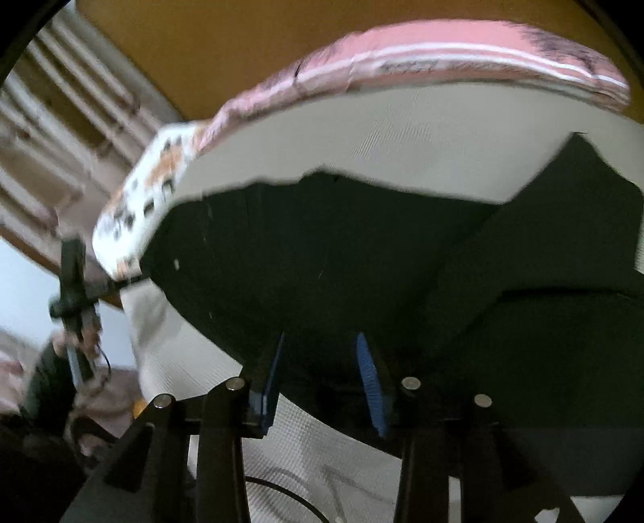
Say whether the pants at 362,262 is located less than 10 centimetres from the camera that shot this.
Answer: no
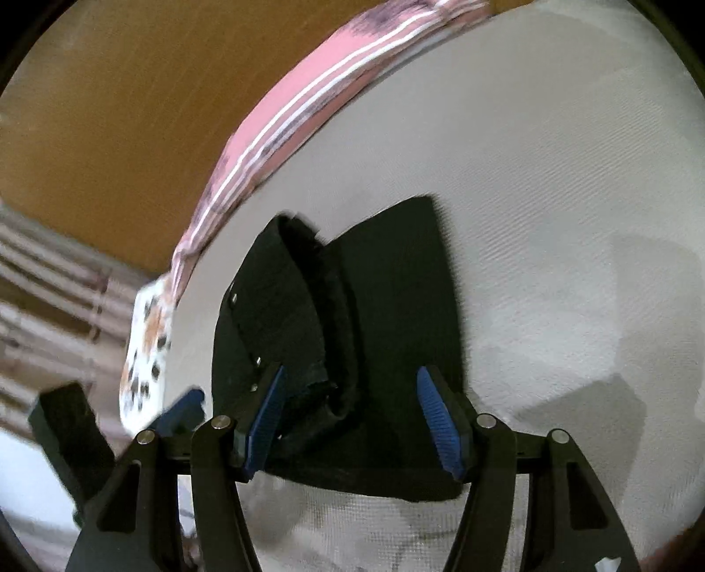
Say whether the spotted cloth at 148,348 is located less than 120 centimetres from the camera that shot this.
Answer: yes
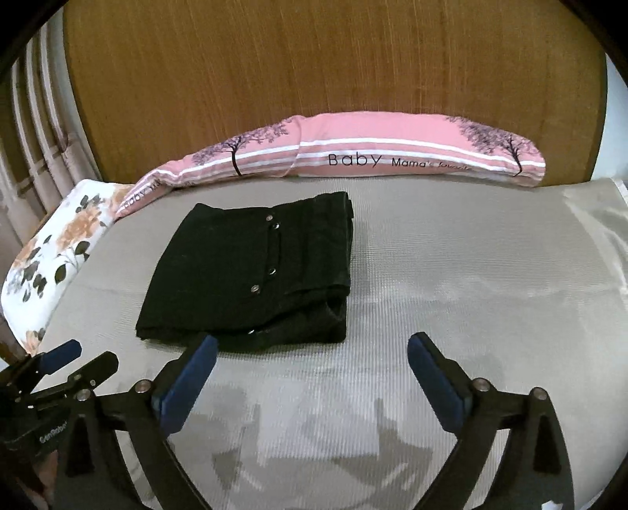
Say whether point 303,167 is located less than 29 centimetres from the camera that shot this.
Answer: no
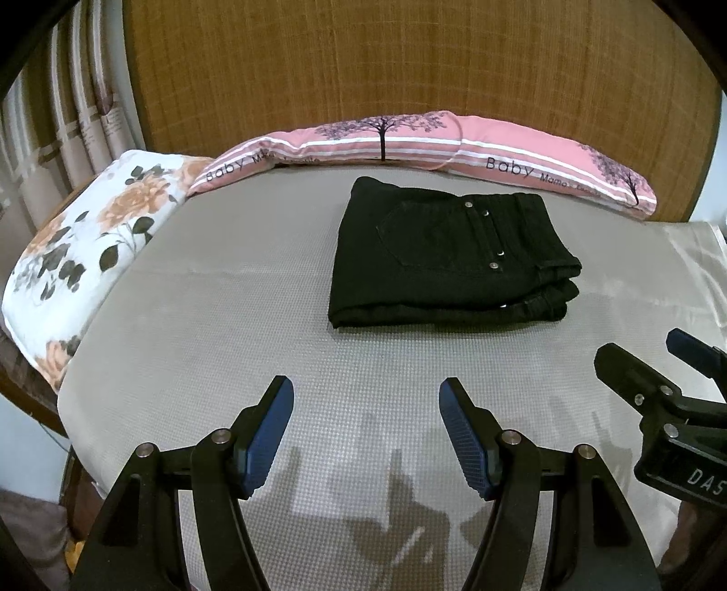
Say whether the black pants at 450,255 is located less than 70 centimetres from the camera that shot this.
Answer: yes
